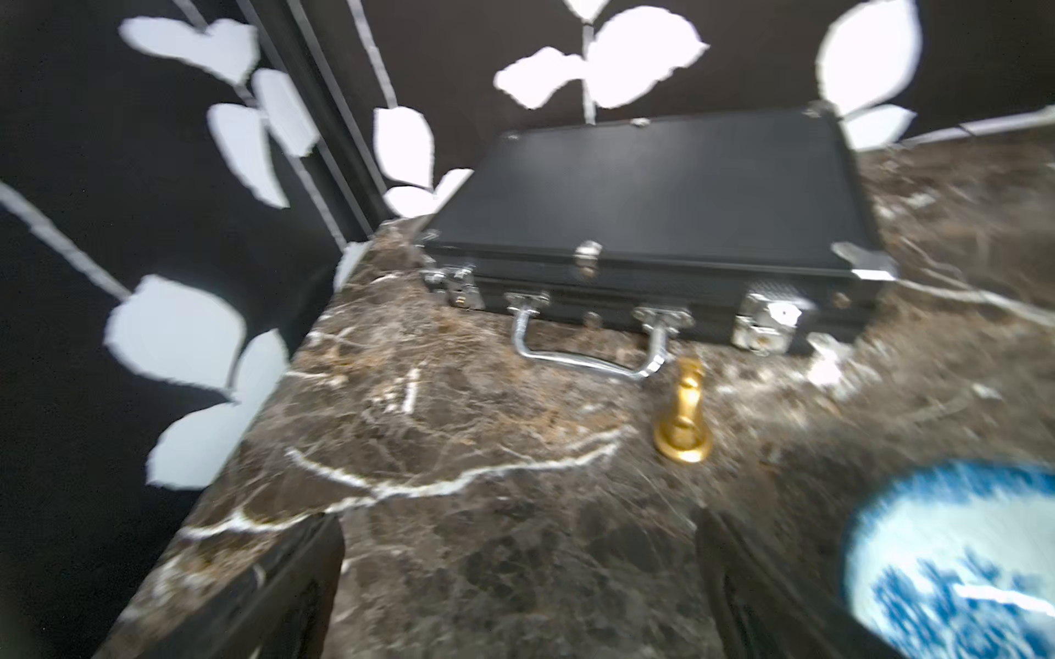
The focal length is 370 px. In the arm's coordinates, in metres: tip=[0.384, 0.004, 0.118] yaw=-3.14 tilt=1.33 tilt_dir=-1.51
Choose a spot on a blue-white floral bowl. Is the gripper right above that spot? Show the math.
Blue-white floral bowl: at (950, 543)
Where the gripper would land: (567, 626)
Offset right in the picture ≈ 0.145 m
Offset up in the picture ≈ 0.013 m
Picture right, in the arm's axes = (cos(yaw), sin(yaw)) = (cos(-3.14), sin(-3.14)) = (-1.000, -0.002)
Picture up, in the arm's axes = (-sin(yaw), cos(yaw)) = (0.002, -1.000)
Move = offset right · picture right + offset up · picture up = 0.145 · (-1.000, -0.002) + 0.013 · (0.002, -1.000) = (-0.145, -0.013) m
Target = tip + move = (0.384, 0.004) + (-0.145, -0.013) = (0.239, -0.009) m
Length of the move = √((-0.145)² + (-0.013)²) = 0.146 m
Lined up (within 0.02 m)? 0.146 ≥ 0.02, so no
